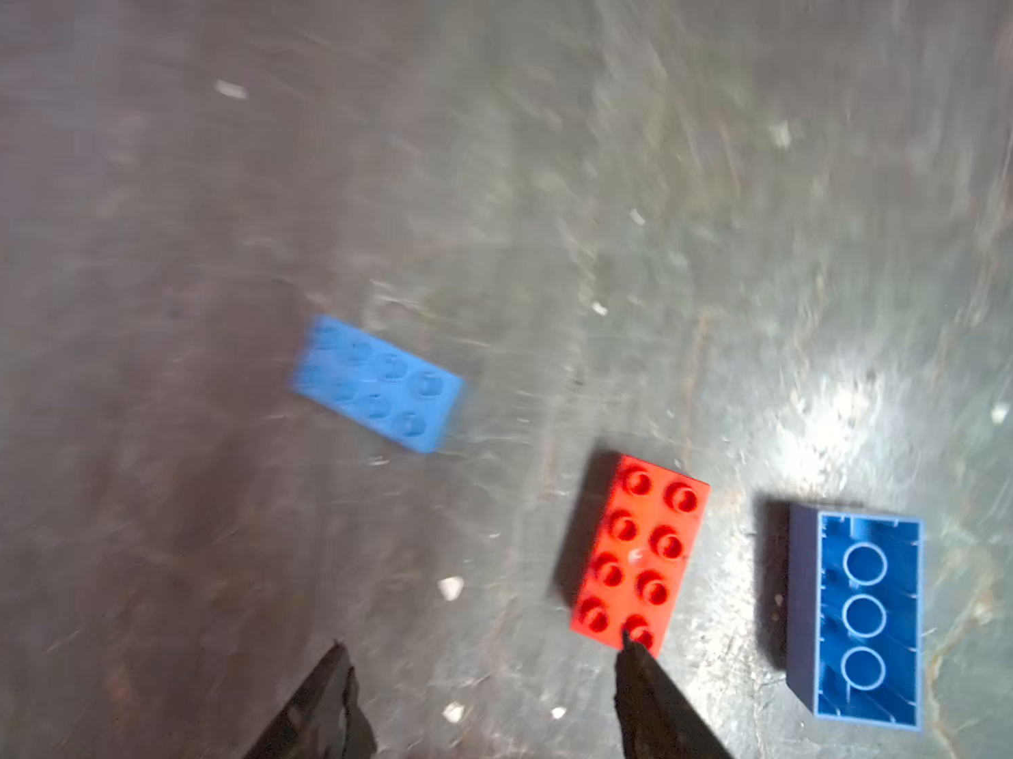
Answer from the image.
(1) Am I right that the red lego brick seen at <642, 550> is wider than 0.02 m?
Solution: yes
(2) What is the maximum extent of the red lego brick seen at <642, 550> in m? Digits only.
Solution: 0.063
